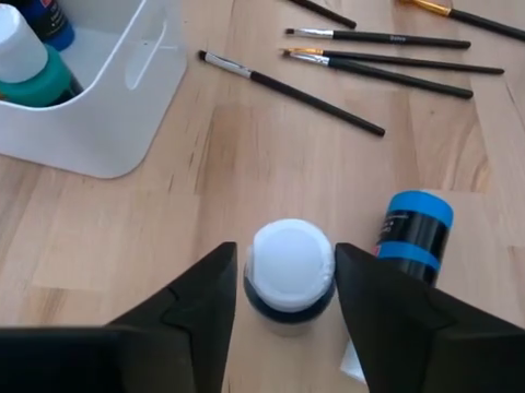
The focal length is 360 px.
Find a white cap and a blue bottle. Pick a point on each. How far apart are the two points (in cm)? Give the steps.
White cap: pixel (288, 273), depth ≈ 10.1 cm
Blue bottle: pixel (416, 229), depth ≈ 17.6 cm
Gap across the image ≈ 7.1 cm
Depth gap = 17.6 − 10.1 = 7.5 cm
Distance = √(gap across the image² + depth gap²) = √(7.1² + 7.5²) = 10.3 cm
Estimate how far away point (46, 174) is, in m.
0.236
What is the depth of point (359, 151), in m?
0.235
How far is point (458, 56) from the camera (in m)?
0.267
